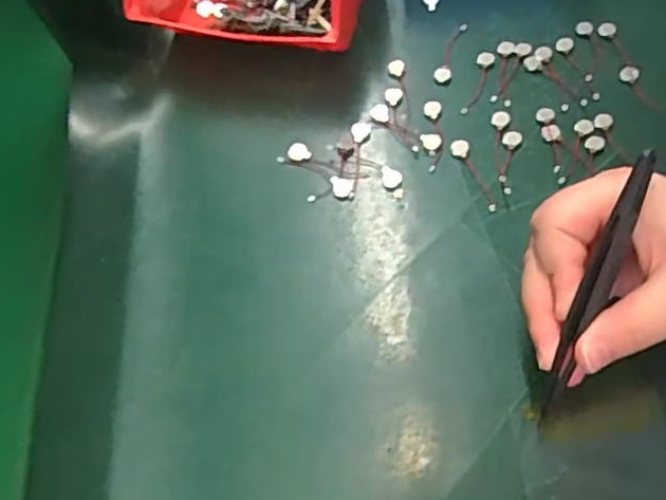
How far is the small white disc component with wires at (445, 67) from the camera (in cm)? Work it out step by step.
Edge pixels: (459, 24), (440, 86)
Actual span ≈ 4.0 cm
Apparent span = √((459 − 440)² + (86 − 24)²) = 65 px
Focal length ≈ 690 px
Distance from the camera = focal length × actual span ÷ apparent span = 690 × 4.0 ÷ 65 = 42.5 cm
